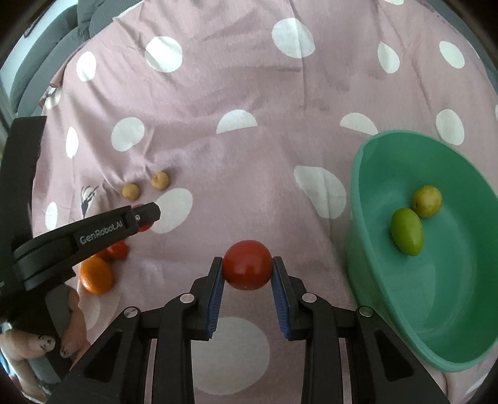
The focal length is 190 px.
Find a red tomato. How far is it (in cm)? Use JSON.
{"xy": [248, 267], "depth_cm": 10.3}
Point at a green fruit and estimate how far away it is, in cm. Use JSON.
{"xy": [407, 232], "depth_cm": 12.5}
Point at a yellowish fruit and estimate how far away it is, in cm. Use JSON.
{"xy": [159, 180], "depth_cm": 24.7}
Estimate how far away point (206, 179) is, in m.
0.25
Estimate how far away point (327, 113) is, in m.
0.27
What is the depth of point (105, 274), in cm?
17.2
